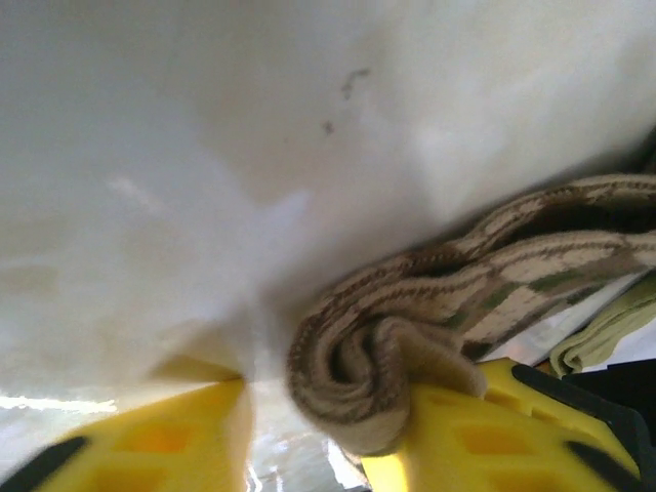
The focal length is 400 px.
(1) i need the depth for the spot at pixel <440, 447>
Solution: 0.062 m from the camera.
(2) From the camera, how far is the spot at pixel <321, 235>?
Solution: Around 0.062 m.
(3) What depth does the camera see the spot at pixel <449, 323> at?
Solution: Around 0.092 m.
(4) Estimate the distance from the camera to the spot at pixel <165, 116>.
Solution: It's roughly 0.038 m from the lens.
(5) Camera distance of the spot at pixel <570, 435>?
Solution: 0.066 m or so.
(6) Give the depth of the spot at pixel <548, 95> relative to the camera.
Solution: Its depth is about 0.061 m.
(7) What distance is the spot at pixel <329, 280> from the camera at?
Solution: About 0.073 m from the camera.
